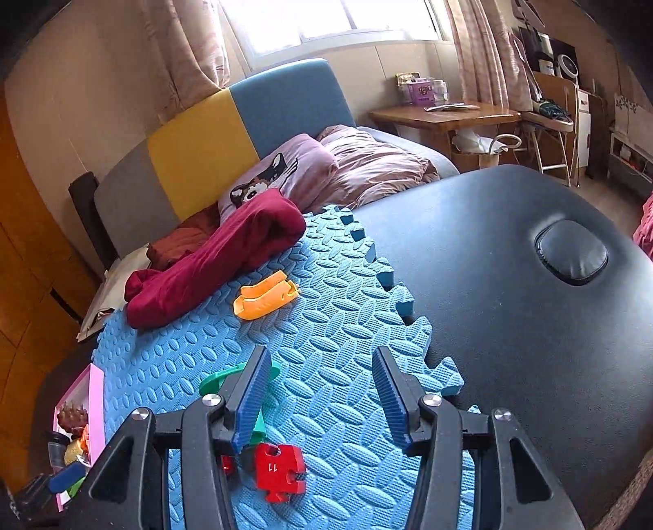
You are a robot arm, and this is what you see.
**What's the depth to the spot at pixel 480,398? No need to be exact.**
0.14 m

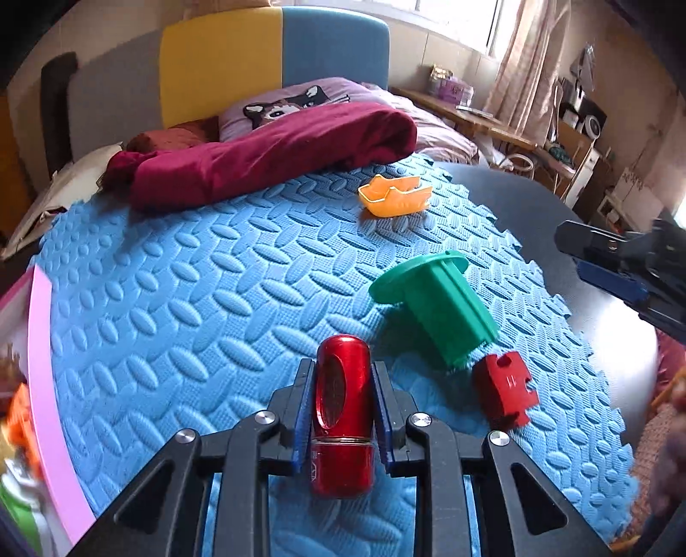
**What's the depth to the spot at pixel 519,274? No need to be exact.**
0.20 m

